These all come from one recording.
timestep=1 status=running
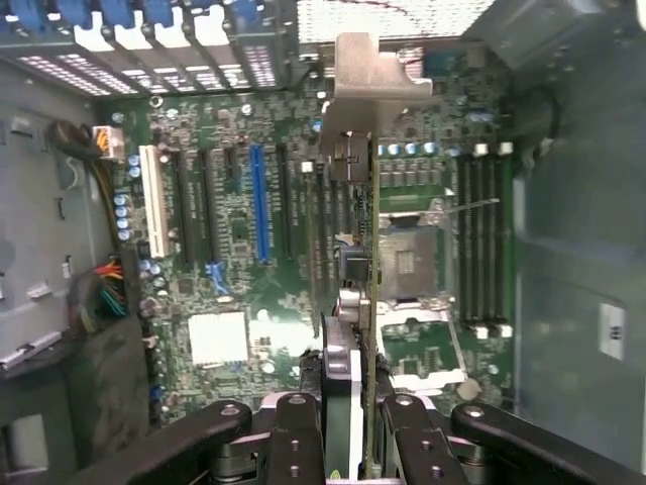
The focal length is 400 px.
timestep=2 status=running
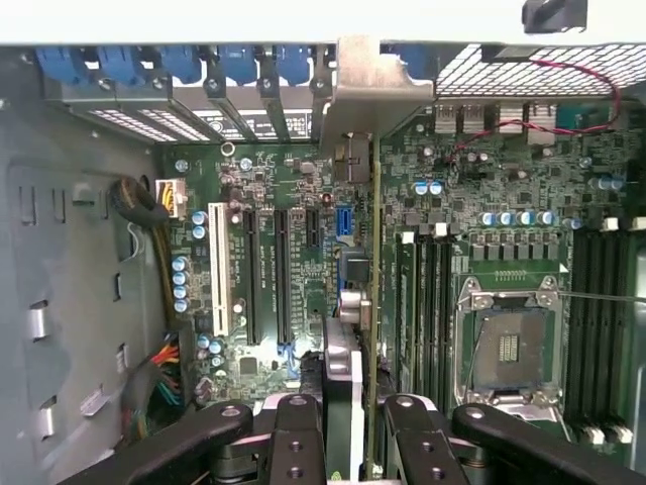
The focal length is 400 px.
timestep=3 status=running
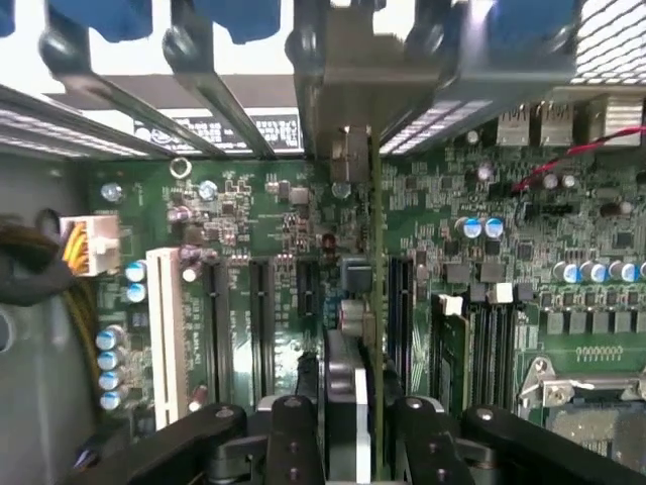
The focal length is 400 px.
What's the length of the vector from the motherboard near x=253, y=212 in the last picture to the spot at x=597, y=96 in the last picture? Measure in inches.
approx. 5.5 in
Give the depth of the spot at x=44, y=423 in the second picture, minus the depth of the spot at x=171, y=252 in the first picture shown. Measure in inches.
-6.7 in
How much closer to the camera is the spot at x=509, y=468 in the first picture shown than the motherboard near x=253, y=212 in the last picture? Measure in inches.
3.3 in
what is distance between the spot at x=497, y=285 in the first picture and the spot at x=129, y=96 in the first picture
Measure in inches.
approx. 13.0 in
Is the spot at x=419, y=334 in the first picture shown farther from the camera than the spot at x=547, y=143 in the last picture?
yes
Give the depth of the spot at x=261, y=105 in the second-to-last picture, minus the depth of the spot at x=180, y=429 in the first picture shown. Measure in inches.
3.0 in
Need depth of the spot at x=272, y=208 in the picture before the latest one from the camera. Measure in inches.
approx. 10.3 in
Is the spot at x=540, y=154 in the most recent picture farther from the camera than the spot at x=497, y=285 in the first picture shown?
no
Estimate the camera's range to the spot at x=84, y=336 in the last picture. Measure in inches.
approx. 6.7 in
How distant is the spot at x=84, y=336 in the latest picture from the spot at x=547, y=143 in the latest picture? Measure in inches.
approx. 8.3 in
